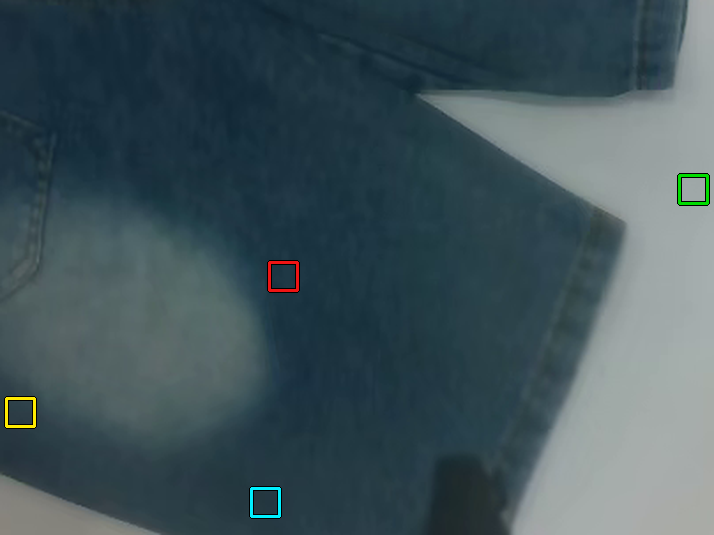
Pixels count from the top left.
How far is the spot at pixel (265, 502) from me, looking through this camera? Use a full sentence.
The distance between the camera and the spot at pixel (265, 502) comes out to 46.9cm.

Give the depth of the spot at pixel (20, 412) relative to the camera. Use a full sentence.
Measured from the camera, the spot at pixel (20, 412) is 50.3cm away.

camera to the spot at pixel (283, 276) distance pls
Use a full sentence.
The depth of the spot at pixel (283, 276) is 50.0cm.

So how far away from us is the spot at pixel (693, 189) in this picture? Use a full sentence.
The estimated depth of the spot at pixel (693, 189) from the camera is 47.9cm.

